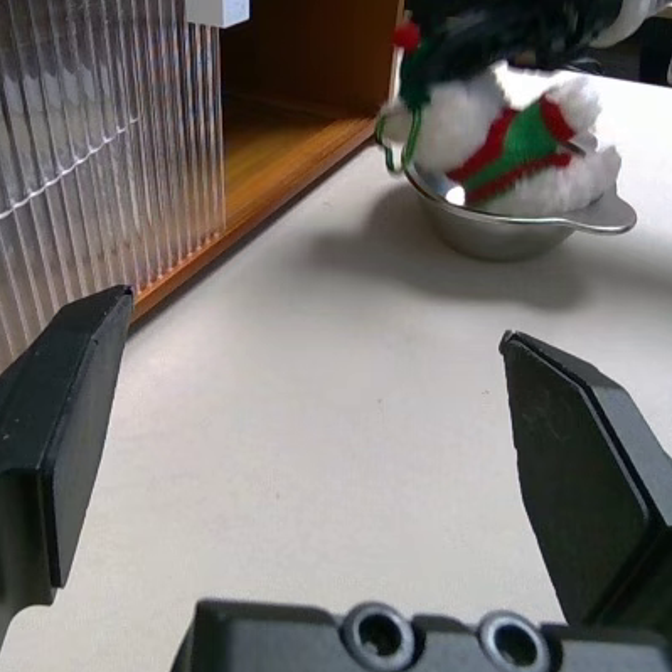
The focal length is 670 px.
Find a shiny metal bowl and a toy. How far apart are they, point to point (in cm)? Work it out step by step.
Shiny metal bowl: pixel (487, 236), depth ≈ 35.7 cm
Toy: pixel (517, 162), depth ≈ 35.3 cm
Offset across the image ≈ 4.2 cm
Depth offset = 35.7 − 35.3 = 0.4 cm
Total distance = √(offset across the image² + depth offset²) = √(4.2² + 0.4²) = 4.2 cm
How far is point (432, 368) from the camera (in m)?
0.31
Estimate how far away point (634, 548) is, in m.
0.07
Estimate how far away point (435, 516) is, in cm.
24.2
